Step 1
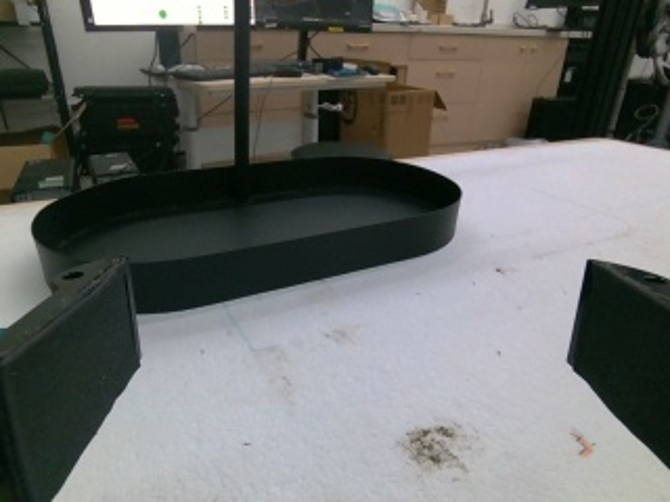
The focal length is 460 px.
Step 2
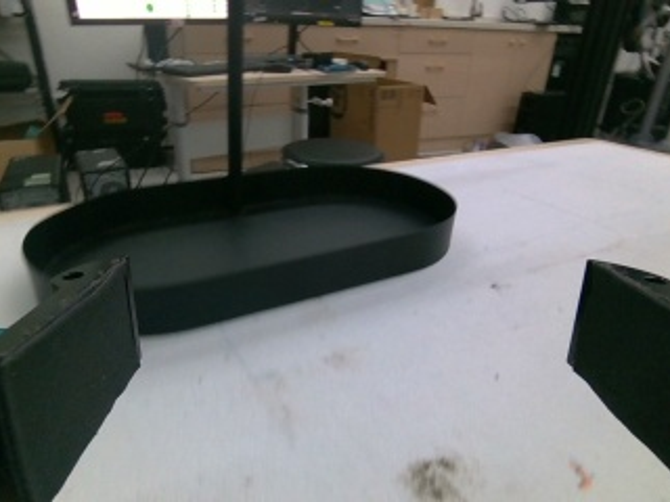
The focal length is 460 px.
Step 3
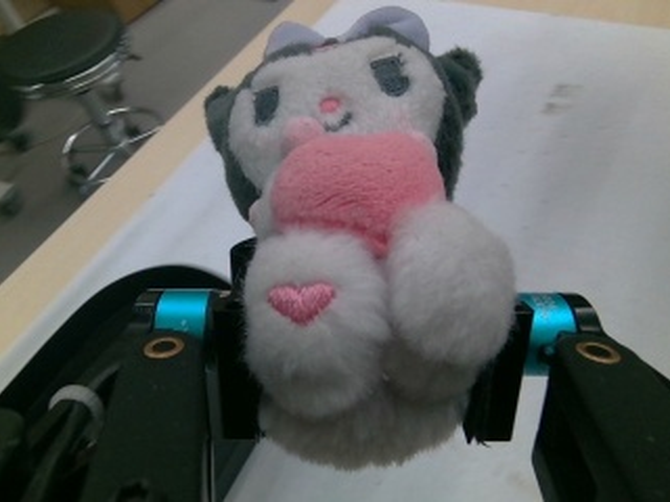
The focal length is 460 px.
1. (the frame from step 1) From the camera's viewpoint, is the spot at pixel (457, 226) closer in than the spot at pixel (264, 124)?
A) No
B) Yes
B)
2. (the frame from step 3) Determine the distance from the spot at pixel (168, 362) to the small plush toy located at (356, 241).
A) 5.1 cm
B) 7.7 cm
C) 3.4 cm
C)
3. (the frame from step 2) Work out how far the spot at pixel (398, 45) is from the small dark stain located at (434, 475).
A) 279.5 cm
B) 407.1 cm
A)
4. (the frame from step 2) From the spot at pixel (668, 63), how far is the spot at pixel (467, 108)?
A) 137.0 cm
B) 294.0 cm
A)
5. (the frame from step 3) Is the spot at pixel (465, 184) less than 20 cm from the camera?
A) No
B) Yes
A)
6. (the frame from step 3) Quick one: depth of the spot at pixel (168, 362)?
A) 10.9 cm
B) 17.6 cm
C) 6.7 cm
C)
